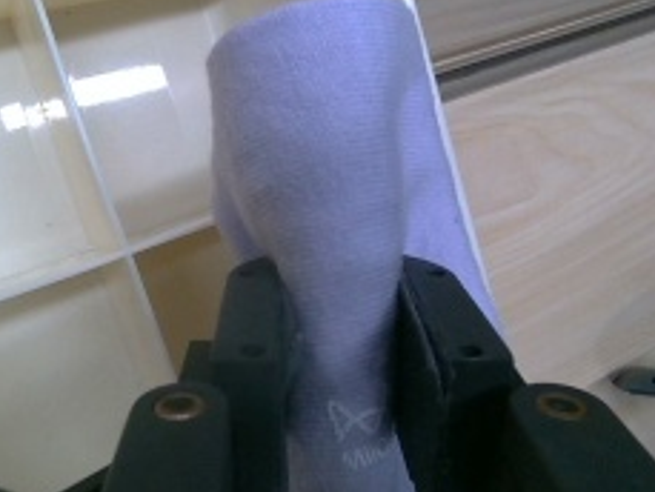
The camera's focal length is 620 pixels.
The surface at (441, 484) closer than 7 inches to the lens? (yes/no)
yes
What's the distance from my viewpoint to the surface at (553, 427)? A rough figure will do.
approx. 7 centimeters
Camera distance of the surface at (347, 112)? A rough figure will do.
approx. 8 centimeters
